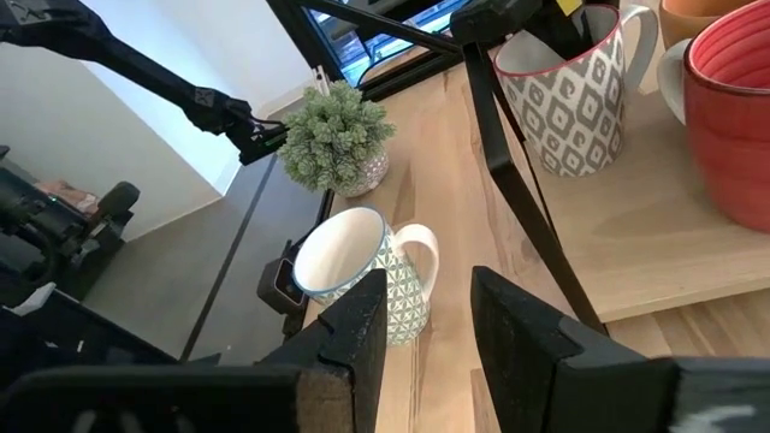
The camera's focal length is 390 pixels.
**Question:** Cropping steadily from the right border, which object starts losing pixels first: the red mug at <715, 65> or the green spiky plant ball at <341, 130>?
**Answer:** The red mug.

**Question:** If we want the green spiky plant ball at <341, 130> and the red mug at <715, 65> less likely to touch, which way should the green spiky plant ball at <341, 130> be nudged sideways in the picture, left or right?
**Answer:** Left.

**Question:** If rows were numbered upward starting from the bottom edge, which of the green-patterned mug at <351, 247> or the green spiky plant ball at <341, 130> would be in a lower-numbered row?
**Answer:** The green-patterned mug.

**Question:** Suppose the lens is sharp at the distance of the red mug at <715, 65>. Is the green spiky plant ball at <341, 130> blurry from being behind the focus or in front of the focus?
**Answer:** Behind the focus.

